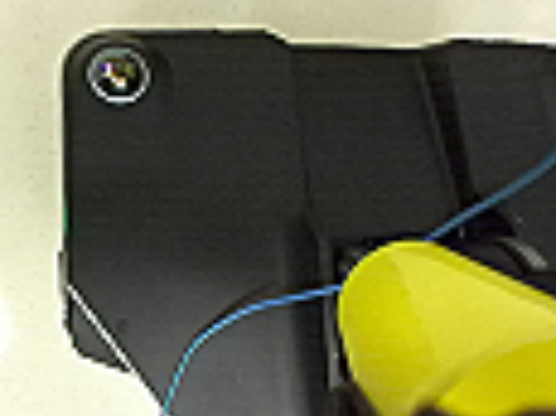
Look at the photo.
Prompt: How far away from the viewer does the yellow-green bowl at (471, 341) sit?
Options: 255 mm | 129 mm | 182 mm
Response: 129 mm

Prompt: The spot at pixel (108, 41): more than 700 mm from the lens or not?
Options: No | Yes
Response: No

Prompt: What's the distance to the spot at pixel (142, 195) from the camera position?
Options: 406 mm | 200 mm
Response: 406 mm

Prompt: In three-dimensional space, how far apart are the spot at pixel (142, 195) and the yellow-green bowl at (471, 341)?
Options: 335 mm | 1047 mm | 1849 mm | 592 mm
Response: 335 mm

